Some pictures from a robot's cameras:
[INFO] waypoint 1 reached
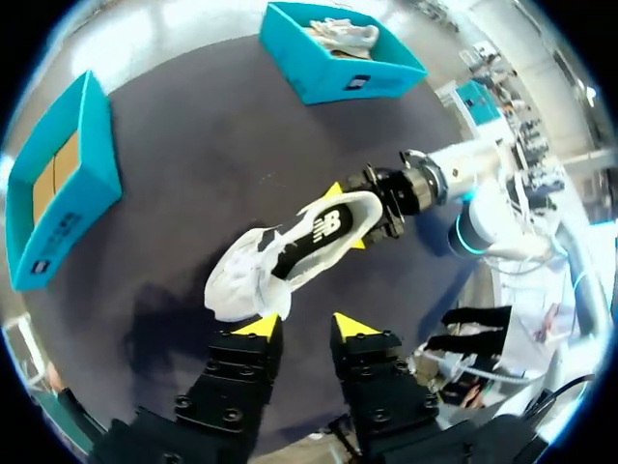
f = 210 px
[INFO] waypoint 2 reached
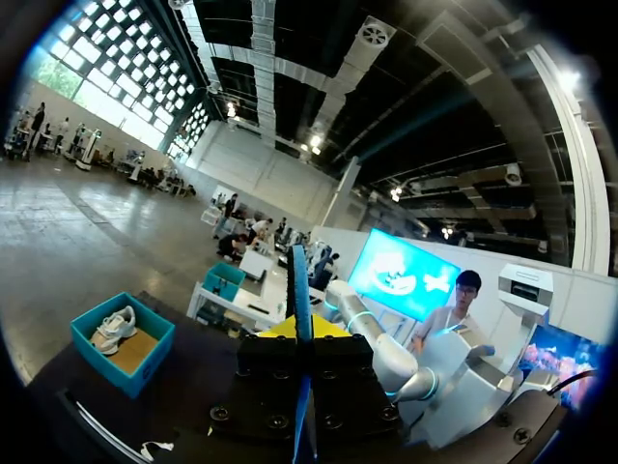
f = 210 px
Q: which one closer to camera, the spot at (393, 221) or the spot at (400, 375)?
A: spot at (400, 375)
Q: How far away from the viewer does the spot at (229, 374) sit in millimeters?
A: 721
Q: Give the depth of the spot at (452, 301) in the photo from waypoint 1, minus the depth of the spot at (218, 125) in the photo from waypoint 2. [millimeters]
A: -7037
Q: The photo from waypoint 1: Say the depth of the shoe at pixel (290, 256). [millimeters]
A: 309
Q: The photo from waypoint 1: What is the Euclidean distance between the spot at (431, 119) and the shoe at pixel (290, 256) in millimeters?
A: 669
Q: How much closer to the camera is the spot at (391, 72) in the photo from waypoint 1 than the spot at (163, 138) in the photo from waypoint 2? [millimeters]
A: 5534
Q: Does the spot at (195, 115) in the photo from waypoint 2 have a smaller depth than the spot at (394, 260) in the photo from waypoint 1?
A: no
